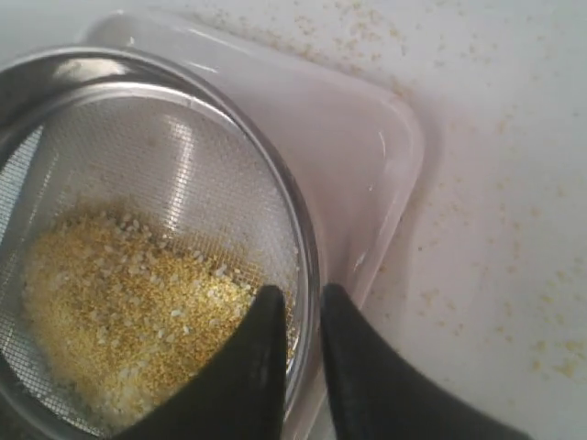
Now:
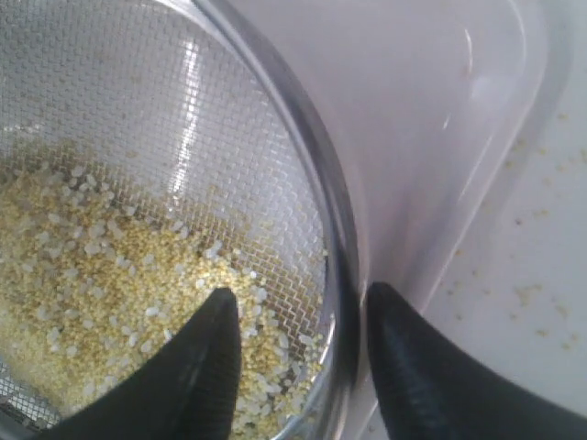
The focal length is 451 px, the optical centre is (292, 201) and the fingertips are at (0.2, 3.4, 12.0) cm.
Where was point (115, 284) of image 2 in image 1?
[149, 295]
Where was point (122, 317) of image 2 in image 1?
[153, 318]
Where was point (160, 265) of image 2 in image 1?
[183, 281]
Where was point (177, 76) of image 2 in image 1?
[204, 156]
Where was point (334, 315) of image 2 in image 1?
[304, 312]
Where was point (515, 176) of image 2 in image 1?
[415, 219]
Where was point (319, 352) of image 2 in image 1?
[292, 338]
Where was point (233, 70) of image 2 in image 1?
[241, 153]
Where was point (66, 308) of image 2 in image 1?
[112, 312]
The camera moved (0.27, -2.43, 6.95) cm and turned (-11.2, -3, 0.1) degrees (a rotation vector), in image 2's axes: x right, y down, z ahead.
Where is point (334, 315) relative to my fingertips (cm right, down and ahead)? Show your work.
Match in image 1: (304, 312)
Lens distortion: small
Without the rotation = (304, 312) rotated by (11.2, 3, -0.1) degrees = (327, 222)
Disparity in y = 222 - 315 = -93 px
Pixels from centre = 222 - 201 = 21 px
Depth = (focal length * move down - pixels from centre * move ahead) / disparity = (451 * (-2.43) - 21 * 6.95) / (-93) = (-1095.93 - 145.95) / (-93) = -1241.88 / (-93) = 13.4 cm
Right of the camera = (x - centre x) * depth / focal length = (334 - 292) * 13.4 / 451 = 1.2 cm
Down from the camera = (y - centre y) * depth / focal length = (315 - 201) * 13.4 / 451 = 3.4 cm
From the fingertips = (right, down, depth) - fingertips = (1.2, 3.4, 13.4) - (0.2, 3.4, 12.0) = (1.0, 0.0, 1.4) cm
Would the fingertips close on that exact spot? maybe
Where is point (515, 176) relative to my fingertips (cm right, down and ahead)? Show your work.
Match in image 1: (415, 219)
Lens distortion: small
Without the rotation = (415, 219) rotated by (11.2, 3, -0.1) degrees = (442, 130)
Disparity in x = 442 - 515 = -73 px
Pixels from centre = 442 - 292 = 150 px
Depth = (focal length * move right - pixels from centre * move ahead) / disparity = (451 * 0.27 - 150 * 6.95) / (-73) = (121.77 - 1042.5) / (-73) = -920.73 / (-73) = 12.6 cm
Right of the camera = (x - centre x) * depth / focal length = (515 - 292) * 12.6 / 451 = 6.2 cm
Down from the camera = (y - centre y) * depth / focal length = (176 - 201) * 12.6 / 451 = -0.7 cm
From the fingertips = (right, down, depth) - fingertips = (6.2, -0.7, 12.6) - (0.2, 3.4, 12.0) = (6.0, -4.1, 0.6) cm
Would the fingertips close on that exact spot? no
